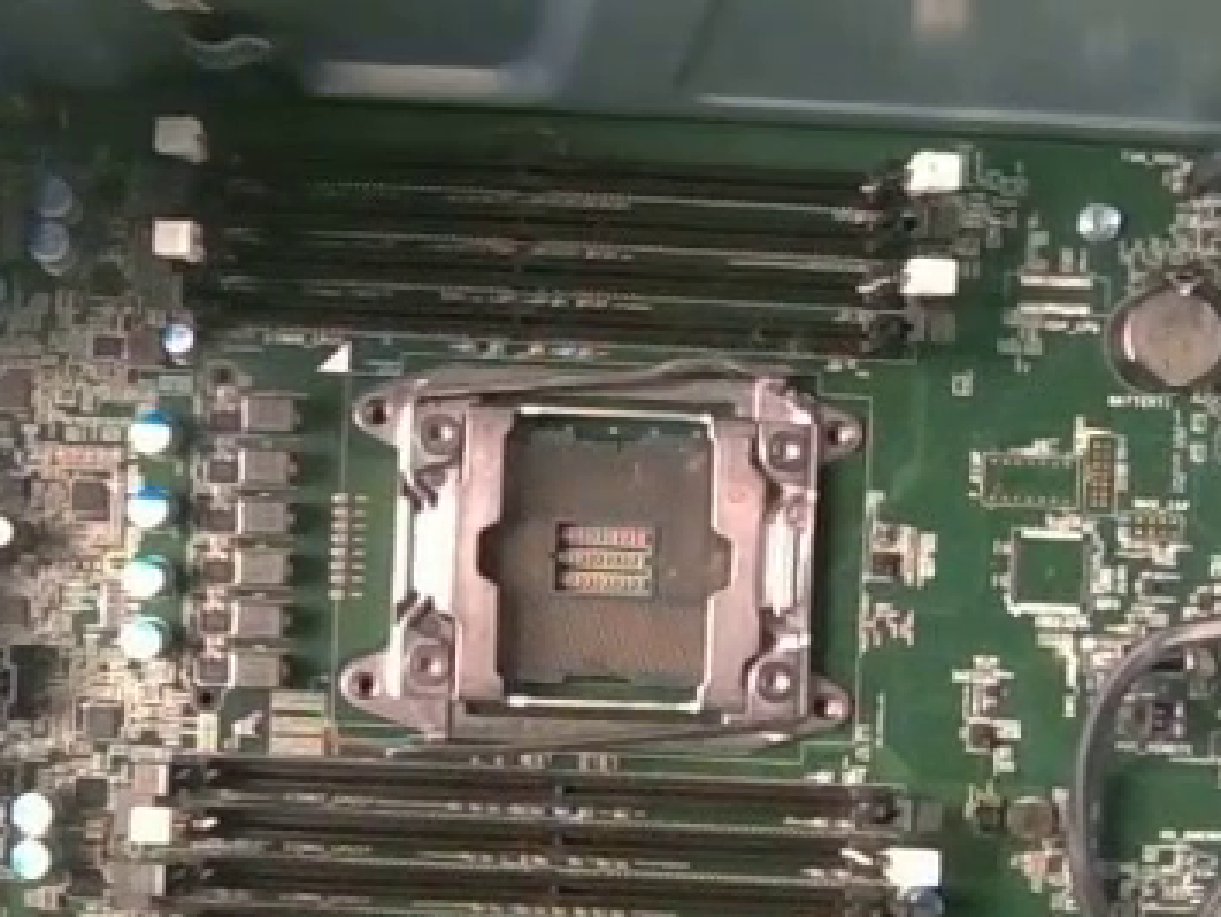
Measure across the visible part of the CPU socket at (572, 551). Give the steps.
Actual span: about 8.4 cm
Endpoints: (396, 549), (813, 554)
Span in pixels = sqrt((813 - 396)^2 + (554 - 549)^2) = 417 px
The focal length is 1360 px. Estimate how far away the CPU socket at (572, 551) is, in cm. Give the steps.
Distance = focal length * actual span / span in pixels = 1360 * 8.4 / 417 = 27.4 cm
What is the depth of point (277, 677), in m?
0.275
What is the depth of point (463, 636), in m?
0.272
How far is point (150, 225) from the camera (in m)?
0.281
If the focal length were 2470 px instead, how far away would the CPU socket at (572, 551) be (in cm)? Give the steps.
Distance = focal length * actual span / span in pixels = 2470 * 8.4 / 417 = 49.8 cm
